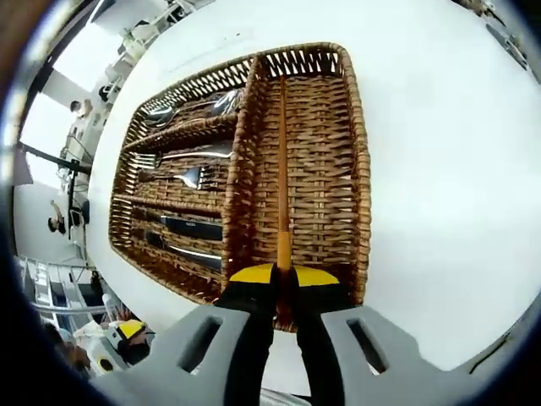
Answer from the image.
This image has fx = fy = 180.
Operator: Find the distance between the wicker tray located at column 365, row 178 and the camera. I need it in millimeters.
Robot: About 98 mm from the camera.
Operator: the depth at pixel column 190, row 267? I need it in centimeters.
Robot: 17.6 cm from the camera.
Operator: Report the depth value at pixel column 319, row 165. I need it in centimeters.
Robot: Around 15.6 cm.
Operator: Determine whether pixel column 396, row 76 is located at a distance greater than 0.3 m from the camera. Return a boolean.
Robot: false
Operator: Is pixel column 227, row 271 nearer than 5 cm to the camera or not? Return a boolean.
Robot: false
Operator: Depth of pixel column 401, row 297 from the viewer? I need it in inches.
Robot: Looks like 4.5 in.
